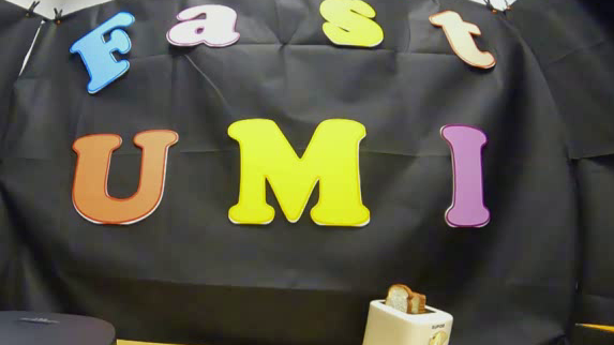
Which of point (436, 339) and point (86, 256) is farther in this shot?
point (86, 256)

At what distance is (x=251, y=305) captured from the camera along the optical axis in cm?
73.4

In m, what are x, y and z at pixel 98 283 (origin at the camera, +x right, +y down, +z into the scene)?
(-0.510, 0.301, 0.680)

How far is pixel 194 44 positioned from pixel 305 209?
62.6 cm

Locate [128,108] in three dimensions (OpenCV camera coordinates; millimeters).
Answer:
(-475, -227, 854)

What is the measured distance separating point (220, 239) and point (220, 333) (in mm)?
267

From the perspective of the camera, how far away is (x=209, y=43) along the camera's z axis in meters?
0.92

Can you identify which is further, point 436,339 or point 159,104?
point 159,104

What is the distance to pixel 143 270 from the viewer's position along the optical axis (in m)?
0.70

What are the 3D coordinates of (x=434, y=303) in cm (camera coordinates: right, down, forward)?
(34.4, 33.3, 76.2)

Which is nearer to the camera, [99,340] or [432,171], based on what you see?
[99,340]

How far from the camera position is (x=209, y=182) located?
31.64 inches

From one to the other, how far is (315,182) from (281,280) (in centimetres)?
26.9

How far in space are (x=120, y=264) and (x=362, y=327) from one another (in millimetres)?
636

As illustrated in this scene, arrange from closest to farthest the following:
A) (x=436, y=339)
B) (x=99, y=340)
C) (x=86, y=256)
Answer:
(x=99, y=340) < (x=436, y=339) < (x=86, y=256)

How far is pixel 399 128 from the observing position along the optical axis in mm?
844

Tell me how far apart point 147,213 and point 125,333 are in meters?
0.36

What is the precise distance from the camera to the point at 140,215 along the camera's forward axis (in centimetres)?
75.1

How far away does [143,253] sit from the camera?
719mm

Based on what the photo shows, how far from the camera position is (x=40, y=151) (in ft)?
2.50

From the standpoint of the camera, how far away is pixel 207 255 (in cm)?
74.4

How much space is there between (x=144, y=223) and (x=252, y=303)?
347mm

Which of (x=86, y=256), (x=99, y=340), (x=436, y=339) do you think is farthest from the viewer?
(x=86, y=256)
